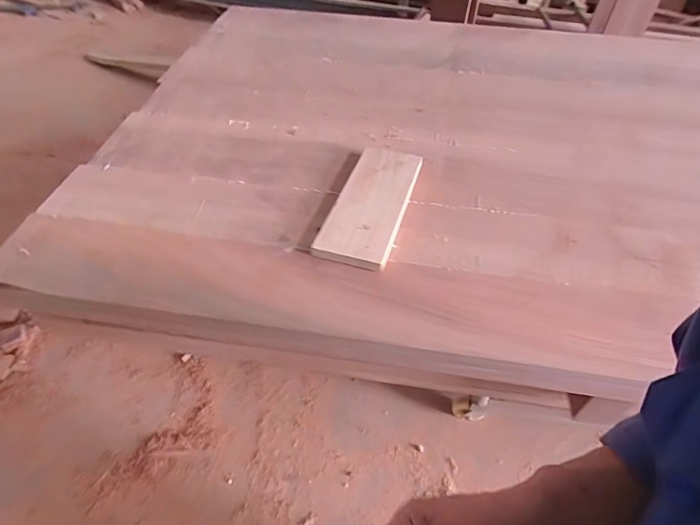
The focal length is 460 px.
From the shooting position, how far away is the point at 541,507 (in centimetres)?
33.9

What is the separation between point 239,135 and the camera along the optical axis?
95.2cm

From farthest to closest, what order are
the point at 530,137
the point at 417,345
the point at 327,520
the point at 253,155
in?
the point at 327,520 → the point at 530,137 → the point at 253,155 → the point at 417,345

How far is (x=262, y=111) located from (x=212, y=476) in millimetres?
1077

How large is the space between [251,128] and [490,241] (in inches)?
21.37

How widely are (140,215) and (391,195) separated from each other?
0.433 m

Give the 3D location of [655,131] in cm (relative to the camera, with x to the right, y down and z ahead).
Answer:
(70.0, -30.1, 104.9)

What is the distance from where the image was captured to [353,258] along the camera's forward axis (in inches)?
27.54

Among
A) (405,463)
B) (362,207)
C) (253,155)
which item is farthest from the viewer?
(405,463)

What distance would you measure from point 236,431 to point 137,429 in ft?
1.074

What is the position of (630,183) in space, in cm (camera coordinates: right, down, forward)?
(55.4, -15.7, 90.4)

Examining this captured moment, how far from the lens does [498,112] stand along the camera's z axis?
106.0 cm

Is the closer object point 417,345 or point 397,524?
point 397,524

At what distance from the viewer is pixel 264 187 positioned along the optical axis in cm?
83.0

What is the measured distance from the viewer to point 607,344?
0.626 meters

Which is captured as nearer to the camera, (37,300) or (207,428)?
(37,300)

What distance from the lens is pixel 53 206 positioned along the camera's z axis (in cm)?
77.2

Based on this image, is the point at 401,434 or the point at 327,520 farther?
the point at 401,434

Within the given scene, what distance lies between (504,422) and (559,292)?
0.927 meters

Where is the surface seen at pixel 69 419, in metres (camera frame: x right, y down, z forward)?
(-0.913, 0.511, 1.490)

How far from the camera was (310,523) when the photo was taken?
4.258 ft

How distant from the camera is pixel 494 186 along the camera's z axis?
87.6 centimetres

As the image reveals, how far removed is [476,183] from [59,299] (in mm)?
733
